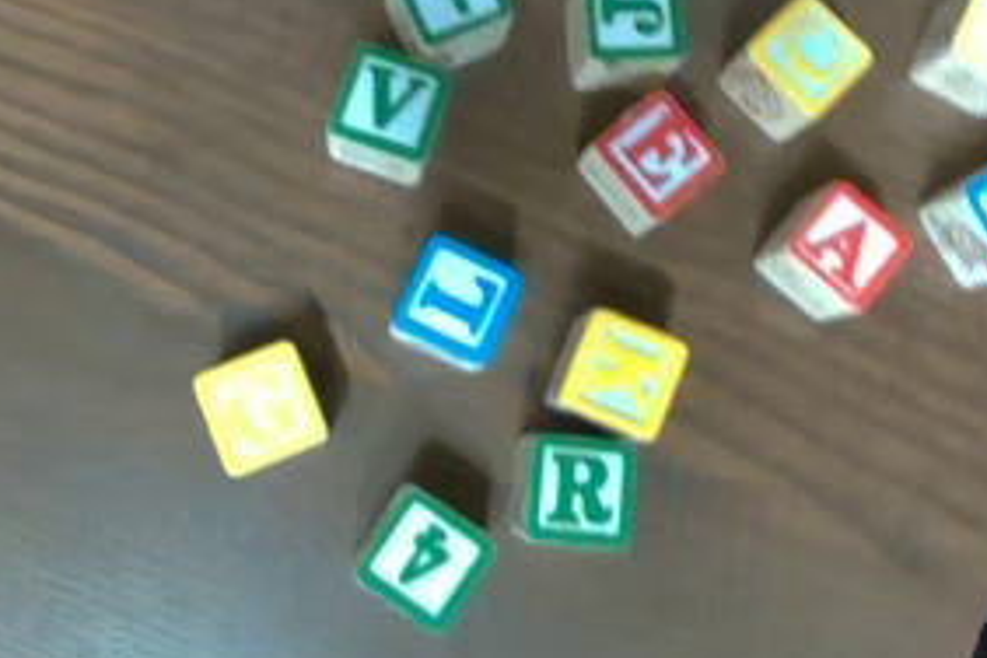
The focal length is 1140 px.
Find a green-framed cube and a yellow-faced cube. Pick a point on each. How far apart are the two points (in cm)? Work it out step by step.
Green-framed cube: at (386, 124), depth: about 33.5 cm
Yellow-faced cube: at (253, 390), depth: about 32.1 cm
Gap in the image plane: about 8.5 cm
Depth gap = 33.5 - 32.1 = 1.4 cm
Distance = sqrt(gap in the image plane^2 + depth gap^2) = sqrt(8.5^2 + 1.4^2) = 8.6 cm
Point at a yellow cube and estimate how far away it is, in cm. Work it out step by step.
Pixel: (617, 372)
Edge pixels: (569, 354), (673, 396)
Size in pixels = sqrt((673 - 569)^2 + (396 - 354)^2) = 112 px
Physical size: about 3.2 cm
Distance = focal length * physical size / size in pixels = 1140 * 3.2 / 112 = 32.6 cm
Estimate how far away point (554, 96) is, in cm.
37.2
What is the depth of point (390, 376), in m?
0.354
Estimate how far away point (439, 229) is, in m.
0.362
